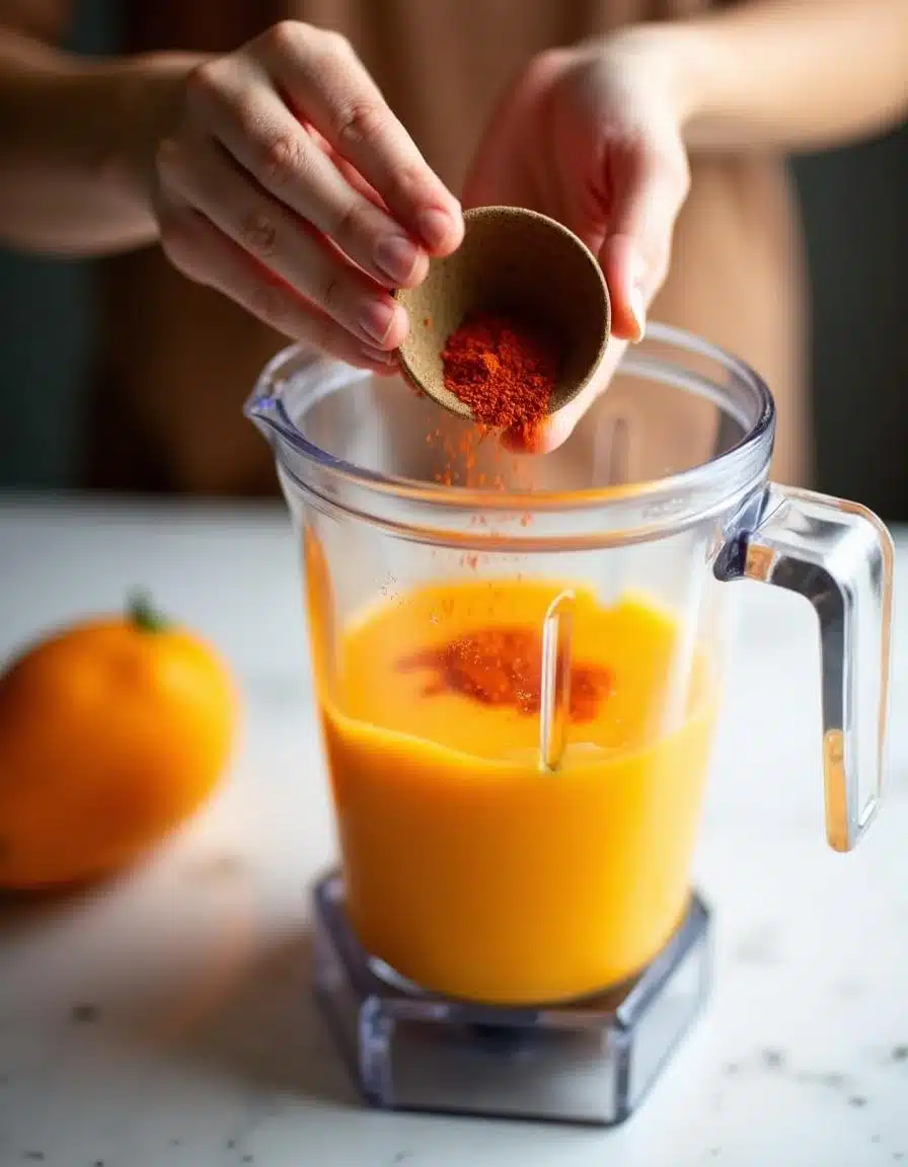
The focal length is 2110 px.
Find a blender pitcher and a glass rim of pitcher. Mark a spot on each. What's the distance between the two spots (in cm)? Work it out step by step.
Blender pitcher: pixel (551, 657), depth ≈ 61.5 cm
Glass rim of pitcher: pixel (640, 495), depth ≈ 57.1 cm
Gap in the image plane ≈ 5.1 cm
Depth gap = 61.5 - 57.1 = 4.4 cm
Distance = √(gap in the image plane² + depth gap²) = √(5.1² + 4.4²) = 6.7 cm
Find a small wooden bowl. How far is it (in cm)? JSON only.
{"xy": [514, 286], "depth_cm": 61.5}
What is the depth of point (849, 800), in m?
0.61
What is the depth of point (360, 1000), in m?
0.67
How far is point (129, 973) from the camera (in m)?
0.70
